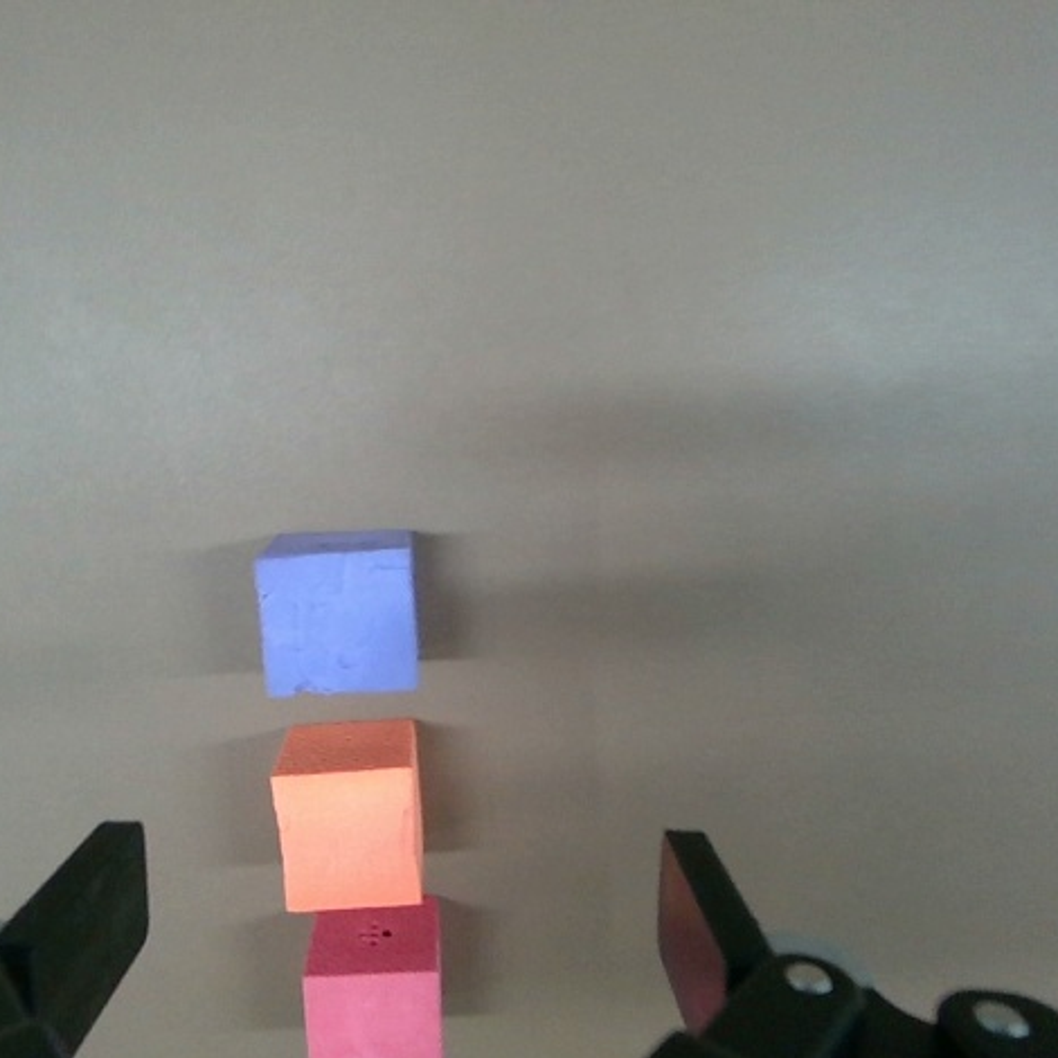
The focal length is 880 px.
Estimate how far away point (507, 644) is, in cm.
41.8
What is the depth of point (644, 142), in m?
0.379
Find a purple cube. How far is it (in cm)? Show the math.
Location: (334, 615)
Opposite edges: (261, 616), (418, 610)
Size in the image = √((418 - 261)² + (616 - 610)²) = 157 px
True size ≈ 6.4 cm
Distance from the camera = focal length × true size / size in the image = 880 × 6.4 / 157 = 35.9 cm
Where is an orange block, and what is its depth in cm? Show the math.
Location: (347, 813)
Opposite edges: (342, 724), (354, 908)
Size in the image = √((354 - 342)² + (908 - 724)²) = 184 px
True size ≈ 8.1 cm
Distance from the camera = focal length × true size / size in the image = 880 × 8.1 / 184 = 38.7 cm
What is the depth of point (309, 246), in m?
0.382
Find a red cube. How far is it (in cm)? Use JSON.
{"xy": [372, 993], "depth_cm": 38.4}
